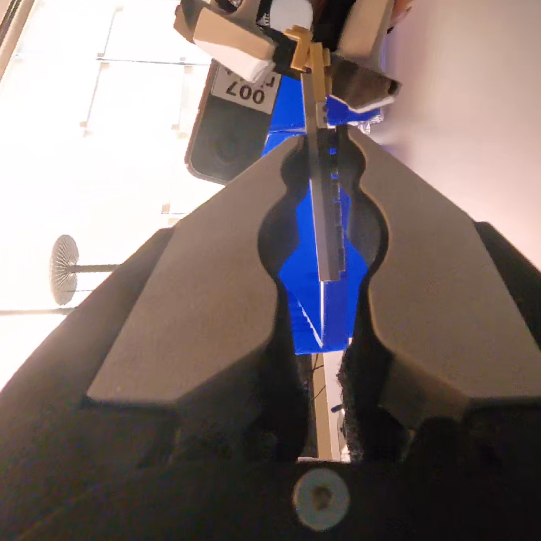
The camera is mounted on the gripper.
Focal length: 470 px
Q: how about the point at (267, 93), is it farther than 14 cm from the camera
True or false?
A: True
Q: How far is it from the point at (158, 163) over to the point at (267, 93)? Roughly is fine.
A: About 343 cm
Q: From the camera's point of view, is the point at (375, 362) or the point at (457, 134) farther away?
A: The point at (457, 134)
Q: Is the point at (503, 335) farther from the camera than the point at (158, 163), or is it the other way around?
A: The point at (158, 163)
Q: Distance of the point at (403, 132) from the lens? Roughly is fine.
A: About 34 cm
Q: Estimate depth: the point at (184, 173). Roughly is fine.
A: About 349 cm
